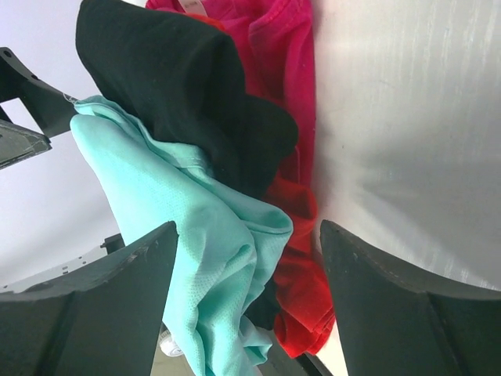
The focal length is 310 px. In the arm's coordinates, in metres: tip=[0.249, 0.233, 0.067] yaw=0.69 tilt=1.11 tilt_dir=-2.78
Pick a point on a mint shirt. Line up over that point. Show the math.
Mint shirt: pixel (180, 219)
Going straight down, the gripper lands at: (248, 228)
Offset right in the picture ≈ -0.019 m
Offset up in the picture ≈ 0.003 m
Picture right, in the arm's axes = (cos(yaw), sin(yaw)) = (cos(0.69), sin(0.69)) = (0.771, 0.637)
Picture up, in the arm's axes = (-sin(yaw), cos(yaw)) = (-0.637, 0.771)
Move = offset right × picture right + offset up × picture up = -0.019 × (0.771, 0.637) + 0.003 × (-0.637, 0.771) = (-0.017, -0.010) m
Target = tip + move = (0.249, 0.233) + (-0.017, -0.010) = (0.232, 0.223) m
Distance to move = √((-0.017)² + (-0.010)²) = 0.01972 m
Already lined up (within 0.02 m)? 0.01972 < 0.02, so yes
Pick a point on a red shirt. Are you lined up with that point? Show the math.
Red shirt: pixel (301, 298)
Going straight down, the gripper lands at: (248, 228)
Offset right in the picture ≈ 0.004 m
Offset up in the picture ≈ -0.072 m
Picture right, in the arm's axes = (cos(yaw), sin(yaw)) = (cos(0.69), sin(0.69)) = (0.771, 0.637)
Picture up, in the arm's axes = (-sin(yaw), cos(yaw)) = (-0.637, 0.771)
Move = offset right × picture right + offset up × picture up = 0.004 × (0.771, 0.637) + (-0.072) × (-0.637, 0.771) = (0.049, -0.053) m
Target = tip + move = (0.249, 0.233) + (0.049, -0.053) = (0.298, 0.180) m
Distance to move = √(0.049² + (-0.053)²) = 0.072 m
Lined up (within 0.02 m)? 0.072 ≥ 0.02, so no
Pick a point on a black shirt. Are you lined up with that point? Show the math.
Black shirt: pixel (180, 86)
Going straight down, the gripper lands at: (248, 228)
Offset right in the picture ≈ -0.032 m
Offset up in the picture ≈ 0.062 m
Picture right, in the arm's axes = (cos(yaw), sin(yaw)) = (cos(0.69), sin(0.69)) = (0.771, 0.637)
Picture up, in the arm's axes = (-sin(yaw), cos(yaw)) = (-0.637, 0.771)
Move = offset right × picture right + offset up × picture up = -0.032 × (0.771, 0.637) + 0.062 × (-0.637, 0.771) = (-0.064, 0.027) m
Target = tip + move = (0.249, 0.233) + (-0.064, 0.027) = (0.185, 0.260) m
Distance to move = √((-0.064)² + 0.027²) = 0.069 m
Lined up (within 0.02 m)? 0.069 ≥ 0.02, so no
